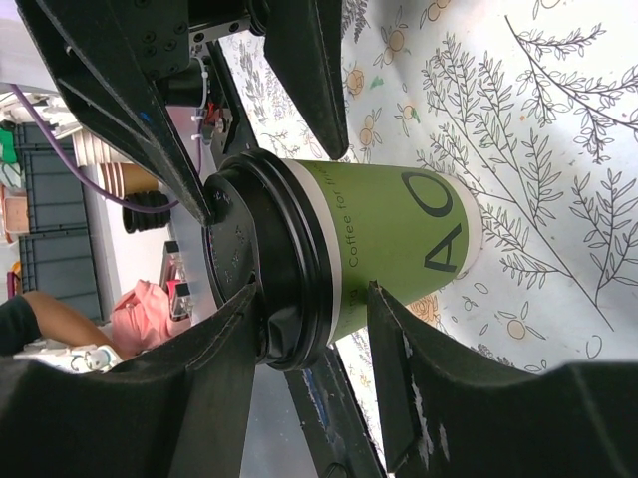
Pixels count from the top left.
Input: What's the z-distance of pixel (236, 417) from the camera?
Output: From the viewpoint of this photo, pixel (236, 417) is 99 millimetres away.
Input: What is the depth value of pixel (614, 65)?
Output: The estimated depth of pixel (614, 65) from the camera is 140 millimetres.
Input: Which would the camera see as farther away: pixel (129, 63) or pixel (417, 165)?
Output: Of pixel (129, 63) and pixel (417, 165), the one with the larger depth is pixel (417, 165).
Input: camera to pixel (26, 129) distance pls
Output: The camera sees pixel (26, 129) at a depth of 2511 millimetres.
Input: Which object lies further away from the lens, pixel (77, 208) or pixel (213, 367)?
Output: Seen from the camera, of pixel (77, 208) and pixel (213, 367) the further one is pixel (77, 208).
Input: what's the real distance pixel (614, 65) to pixel (236, 417)
Output: The direct distance between pixel (614, 65) and pixel (236, 417) works out to 172 millimetres.
